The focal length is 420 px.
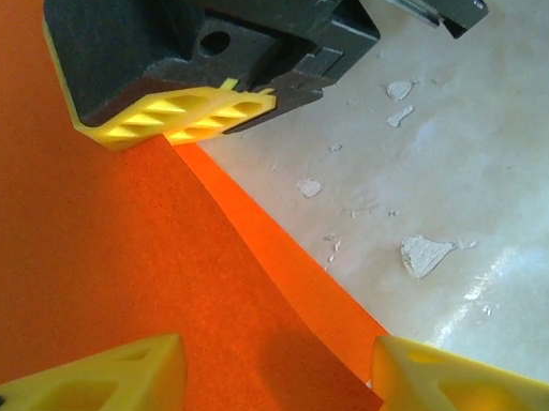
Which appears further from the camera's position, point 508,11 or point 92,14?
point 508,11

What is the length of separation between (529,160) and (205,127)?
0.110m

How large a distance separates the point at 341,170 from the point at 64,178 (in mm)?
89

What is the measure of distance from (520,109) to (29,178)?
0.167 metres

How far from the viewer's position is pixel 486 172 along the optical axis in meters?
0.142

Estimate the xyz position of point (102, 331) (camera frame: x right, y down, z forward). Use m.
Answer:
(-0.050, 0.036, 0.121)

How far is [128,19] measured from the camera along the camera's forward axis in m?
0.077

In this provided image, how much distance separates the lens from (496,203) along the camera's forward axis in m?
0.140

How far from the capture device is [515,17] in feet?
0.500

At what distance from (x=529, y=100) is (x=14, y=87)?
0.580ft

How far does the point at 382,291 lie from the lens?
13.5cm

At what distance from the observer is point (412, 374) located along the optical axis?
2.83 inches

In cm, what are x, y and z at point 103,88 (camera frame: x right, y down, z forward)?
(-3.5, -2.4, 8.6)

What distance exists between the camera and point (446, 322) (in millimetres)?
133

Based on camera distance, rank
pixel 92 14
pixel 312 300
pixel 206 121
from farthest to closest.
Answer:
pixel 312 300 → pixel 206 121 → pixel 92 14

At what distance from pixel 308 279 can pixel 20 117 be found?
10.8 cm

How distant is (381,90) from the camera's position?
147 millimetres

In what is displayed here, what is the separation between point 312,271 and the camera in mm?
135

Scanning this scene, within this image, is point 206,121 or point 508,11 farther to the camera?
point 508,11

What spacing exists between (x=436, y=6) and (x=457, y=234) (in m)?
0.075

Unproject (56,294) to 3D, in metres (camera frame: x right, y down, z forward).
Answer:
(-0.065, 0.027, 0.126)

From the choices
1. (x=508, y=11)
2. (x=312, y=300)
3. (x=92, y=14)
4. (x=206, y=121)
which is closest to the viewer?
(x=92, y=14)

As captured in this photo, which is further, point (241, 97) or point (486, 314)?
point (486, 314)
